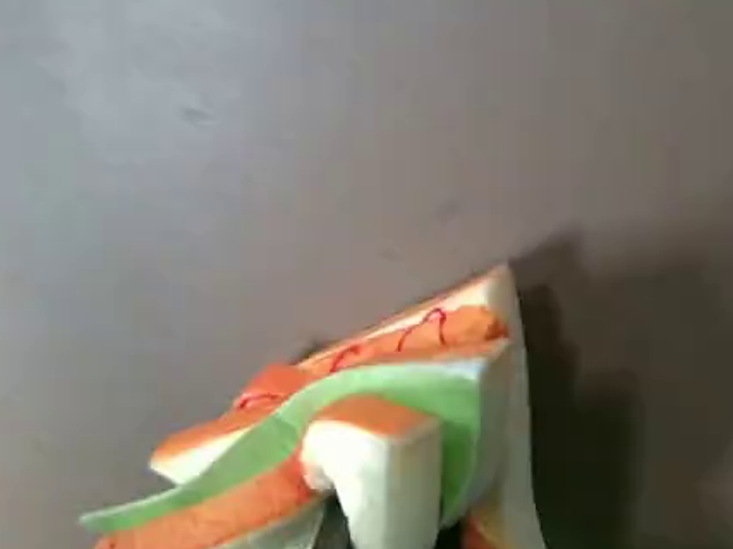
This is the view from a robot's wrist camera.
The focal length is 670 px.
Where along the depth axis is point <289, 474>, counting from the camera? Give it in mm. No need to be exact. About 145 mm from the camera.
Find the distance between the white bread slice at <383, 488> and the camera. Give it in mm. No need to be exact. Maybe 121 mm.
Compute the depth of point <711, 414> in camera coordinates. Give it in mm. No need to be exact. I'd estimate 147 mm.
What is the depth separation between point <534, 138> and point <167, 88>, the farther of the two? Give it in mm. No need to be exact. The gap is 34 mm.
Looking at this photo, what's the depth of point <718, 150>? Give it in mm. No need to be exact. It's about 118 mm away.
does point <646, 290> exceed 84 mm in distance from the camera yes
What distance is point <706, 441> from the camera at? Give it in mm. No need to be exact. It's about 152 mm away.
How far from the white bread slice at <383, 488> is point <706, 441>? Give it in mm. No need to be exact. Roughly 85 mm.
